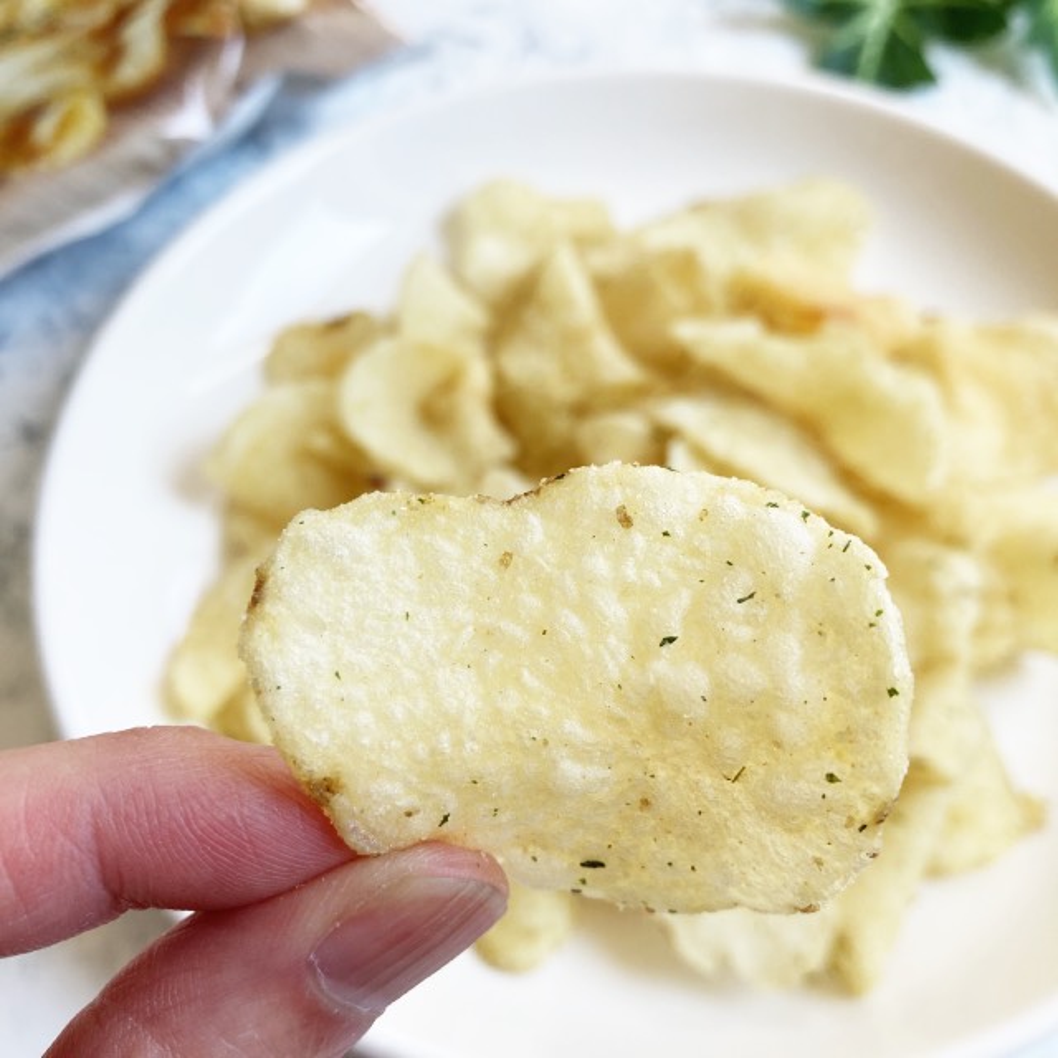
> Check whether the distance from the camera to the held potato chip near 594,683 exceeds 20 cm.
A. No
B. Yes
A. No
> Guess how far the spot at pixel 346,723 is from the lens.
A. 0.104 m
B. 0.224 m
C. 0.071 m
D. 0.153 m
D. 0.153 m
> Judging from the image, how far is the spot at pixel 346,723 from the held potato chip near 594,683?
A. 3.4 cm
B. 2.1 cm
B. 2.1 cm
